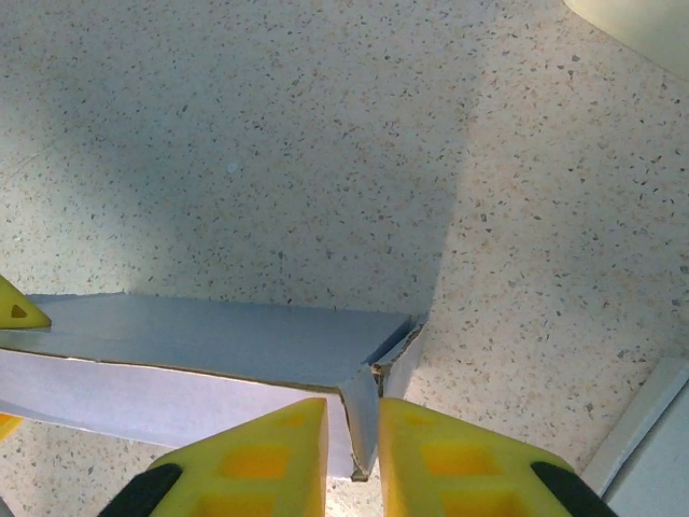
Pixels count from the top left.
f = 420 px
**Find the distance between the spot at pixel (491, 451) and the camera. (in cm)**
The depth is 6.6 centimetres.

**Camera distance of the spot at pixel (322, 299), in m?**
Depth: 0.255 metres.

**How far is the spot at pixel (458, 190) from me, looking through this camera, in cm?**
I'd say 24.5 centimetres.

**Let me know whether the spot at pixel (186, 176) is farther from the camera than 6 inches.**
Yep

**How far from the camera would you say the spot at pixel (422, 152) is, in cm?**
Depth: 25.3 centimetres.

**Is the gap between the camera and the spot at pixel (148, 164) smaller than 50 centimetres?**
Yep

